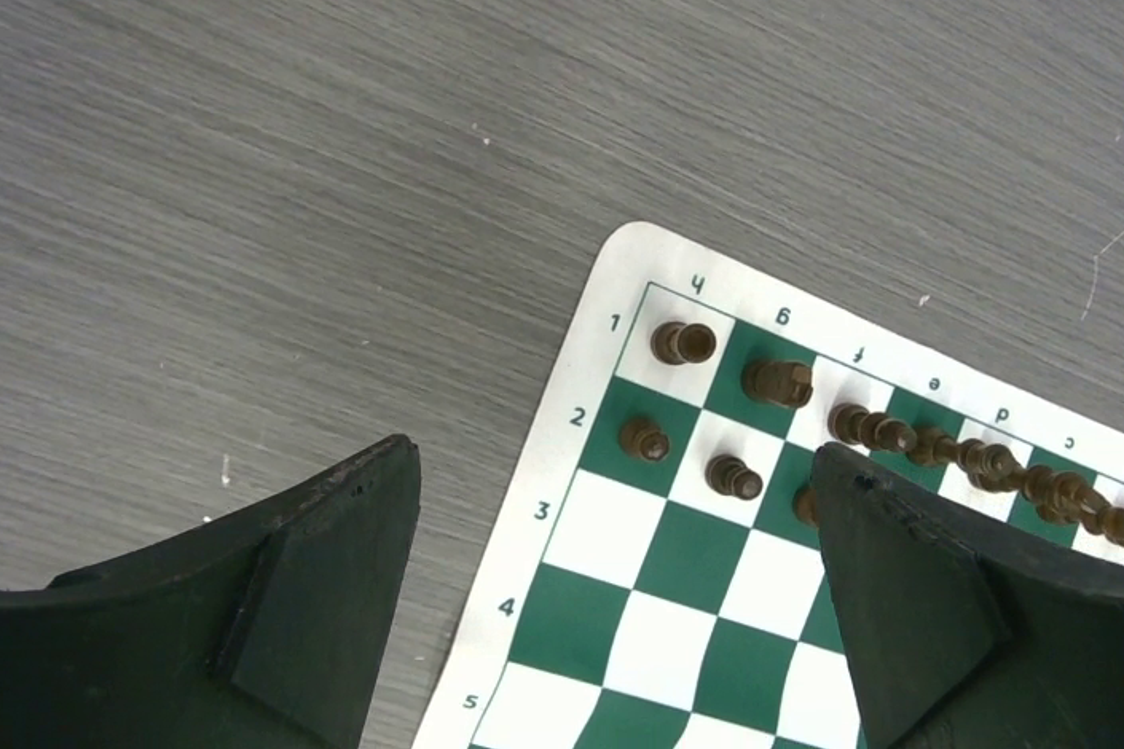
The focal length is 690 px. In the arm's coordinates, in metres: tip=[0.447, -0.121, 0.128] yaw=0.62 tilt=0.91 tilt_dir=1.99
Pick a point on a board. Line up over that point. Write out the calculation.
Board: at (646, 639)
Going straight down, the gripper lands at: (547, 424)
Offset right in the picture ~ 0.038 m
Offset up in the picture ~ -0.084 m
Picture right, in the arm's axes = (cos(yaw), sin(yaw)) = (cos(0.62), sin(0.62)) = (0.814, 0.581)
Picture up, in the arm's axes = (-sin(yaw), cos(yaw)) = (-0.581, 0.814)
Move = offset right * picture right + offset up * picture up = 0.038 * (0.814, 0.581) + (-0.084) * (-0.581, 0.814) = (0.080, -0.046) m
Goal = tip + move = (0.447, -0.121) + (0.080, -0.046) = (0.527, -0.167) m
Length of the move = sqrt(0.080**2 + (-0.046)**2) = 0.092 m
Lined up to begin with (within 0.02 m)? 0.092 >= 0.02, so no
